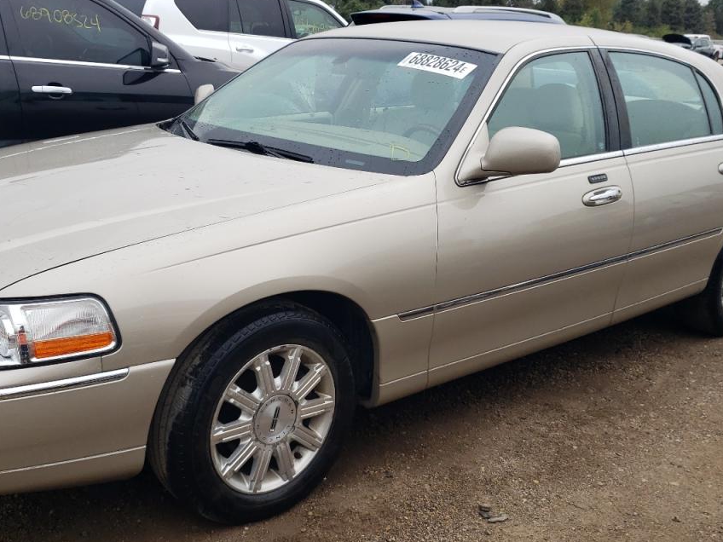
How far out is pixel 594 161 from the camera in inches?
154

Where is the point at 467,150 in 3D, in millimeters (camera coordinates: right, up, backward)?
(380, 433, -3364)

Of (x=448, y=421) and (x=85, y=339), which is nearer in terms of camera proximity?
(x=85, y=339)

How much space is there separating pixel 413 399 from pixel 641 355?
1430mm

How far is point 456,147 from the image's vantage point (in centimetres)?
335

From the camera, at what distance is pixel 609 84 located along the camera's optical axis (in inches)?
162

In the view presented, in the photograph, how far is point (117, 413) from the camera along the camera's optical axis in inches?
99.6

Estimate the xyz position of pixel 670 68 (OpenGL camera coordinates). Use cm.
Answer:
(149, 97, -459)

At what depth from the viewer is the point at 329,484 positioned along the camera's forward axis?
330cm

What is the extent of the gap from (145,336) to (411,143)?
1340 mm

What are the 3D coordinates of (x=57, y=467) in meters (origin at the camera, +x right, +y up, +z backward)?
(-0.85, -0.55, -2.49)

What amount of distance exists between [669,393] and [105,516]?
2700 mm

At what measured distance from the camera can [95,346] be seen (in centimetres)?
245

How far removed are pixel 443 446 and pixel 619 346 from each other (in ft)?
5.54

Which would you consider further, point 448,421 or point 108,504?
point 448,421

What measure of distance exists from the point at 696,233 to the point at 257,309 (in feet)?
8.41

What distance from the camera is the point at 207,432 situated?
271cm

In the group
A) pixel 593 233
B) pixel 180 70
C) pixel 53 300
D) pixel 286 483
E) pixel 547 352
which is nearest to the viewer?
pixel 53 300

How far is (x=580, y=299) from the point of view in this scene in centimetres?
392

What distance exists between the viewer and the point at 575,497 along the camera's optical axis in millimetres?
3363

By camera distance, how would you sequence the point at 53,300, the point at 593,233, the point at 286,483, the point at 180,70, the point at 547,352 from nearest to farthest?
the point at 53,300
the point at 286,483
the point at 593,233
the point at 547,352
the point at 180,70

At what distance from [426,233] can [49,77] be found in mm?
3096

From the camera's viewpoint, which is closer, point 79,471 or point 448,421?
point 79,471
